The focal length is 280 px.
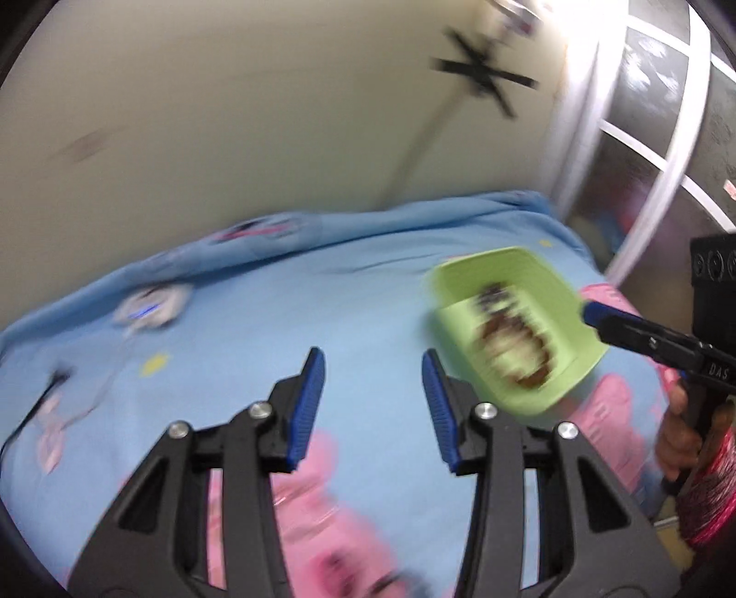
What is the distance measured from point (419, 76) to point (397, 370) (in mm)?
339

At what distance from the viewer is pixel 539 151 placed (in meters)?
0.457

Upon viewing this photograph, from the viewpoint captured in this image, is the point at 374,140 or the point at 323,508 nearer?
the point at 323,508

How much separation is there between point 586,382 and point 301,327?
323mm

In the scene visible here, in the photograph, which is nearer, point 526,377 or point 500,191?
point 526,377

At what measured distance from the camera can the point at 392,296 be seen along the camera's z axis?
314 mm

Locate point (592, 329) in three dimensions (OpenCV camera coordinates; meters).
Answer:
(0.245, 0.042, 0.244)

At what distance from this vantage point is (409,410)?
0.226 metres

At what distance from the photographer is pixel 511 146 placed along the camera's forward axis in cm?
42.1

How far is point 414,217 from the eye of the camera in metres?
0.374

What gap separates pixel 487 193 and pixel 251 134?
38.9 centimetres

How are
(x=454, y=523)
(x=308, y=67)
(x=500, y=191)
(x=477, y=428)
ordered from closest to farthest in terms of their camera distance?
1. (x=477, y=428)
2. (x=454, y=523)
3. (x=308, y=67)
4. (x=500, y=191)

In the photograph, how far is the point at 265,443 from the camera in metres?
0.065

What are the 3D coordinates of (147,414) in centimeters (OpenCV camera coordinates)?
(-21.0, 11.5, 18.6)

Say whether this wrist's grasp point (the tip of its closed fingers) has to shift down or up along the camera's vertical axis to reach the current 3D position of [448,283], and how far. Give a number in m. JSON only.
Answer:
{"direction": "up", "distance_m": 0.044}

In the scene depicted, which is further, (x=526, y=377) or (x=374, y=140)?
(x=374, y=140)

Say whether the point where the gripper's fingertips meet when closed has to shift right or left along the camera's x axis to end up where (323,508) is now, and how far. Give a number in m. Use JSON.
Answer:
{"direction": "left", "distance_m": 0.035}

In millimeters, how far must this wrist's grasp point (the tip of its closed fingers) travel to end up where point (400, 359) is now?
137

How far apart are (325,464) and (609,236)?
0.655 metres

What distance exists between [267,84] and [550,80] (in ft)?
1.628

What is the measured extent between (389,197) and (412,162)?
0.199 ft

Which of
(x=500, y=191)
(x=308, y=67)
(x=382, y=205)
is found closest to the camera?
(x=308, y=67)

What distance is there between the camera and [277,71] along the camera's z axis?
20.7cm

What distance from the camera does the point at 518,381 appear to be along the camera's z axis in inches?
9.15

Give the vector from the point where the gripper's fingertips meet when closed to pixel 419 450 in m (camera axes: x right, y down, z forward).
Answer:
(0.039, 0.093, 0.071)

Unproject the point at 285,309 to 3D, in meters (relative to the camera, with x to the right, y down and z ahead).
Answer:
(-0.089, 0.018, 0.286)

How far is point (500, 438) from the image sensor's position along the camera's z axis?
62 millimetres
